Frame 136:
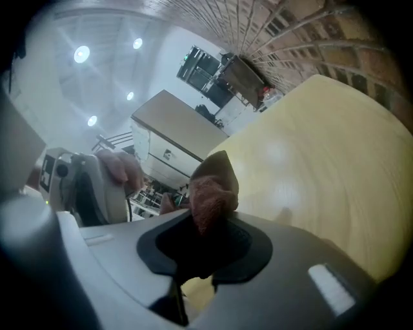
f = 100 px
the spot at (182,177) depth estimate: 252.0 centimeters.
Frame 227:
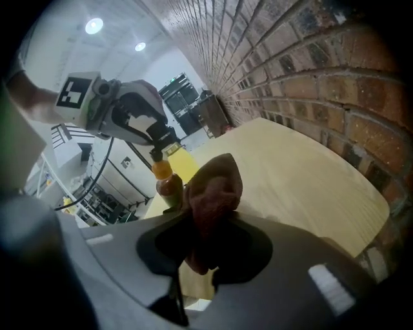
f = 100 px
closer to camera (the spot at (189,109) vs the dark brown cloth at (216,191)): The dark brown cloth at (216,191).
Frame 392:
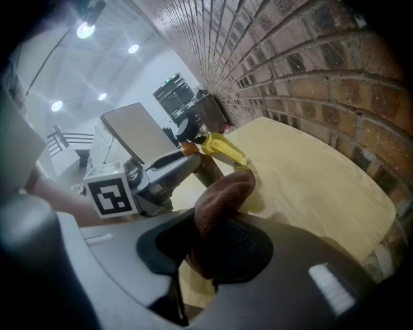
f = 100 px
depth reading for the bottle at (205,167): 19.0 centimeters.
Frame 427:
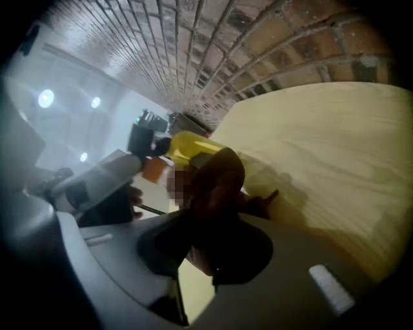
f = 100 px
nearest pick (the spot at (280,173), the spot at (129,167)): The spot at (129,167).
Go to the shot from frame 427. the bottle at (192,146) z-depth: 13.2 centimeters.
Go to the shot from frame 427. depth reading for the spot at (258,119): 22.7 centimeters.
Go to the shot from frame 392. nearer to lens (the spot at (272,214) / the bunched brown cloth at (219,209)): The bunched brown cloth at (219,209).
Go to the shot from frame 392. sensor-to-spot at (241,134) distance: 43.5 centimeters.
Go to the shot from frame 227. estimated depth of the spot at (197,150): 57.9 centimeters.
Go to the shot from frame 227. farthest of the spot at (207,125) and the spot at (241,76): The spot at (207,125).
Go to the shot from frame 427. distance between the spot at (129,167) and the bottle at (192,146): 8.0 centimeters.
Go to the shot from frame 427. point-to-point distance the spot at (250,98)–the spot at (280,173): 33.6 centimeters.
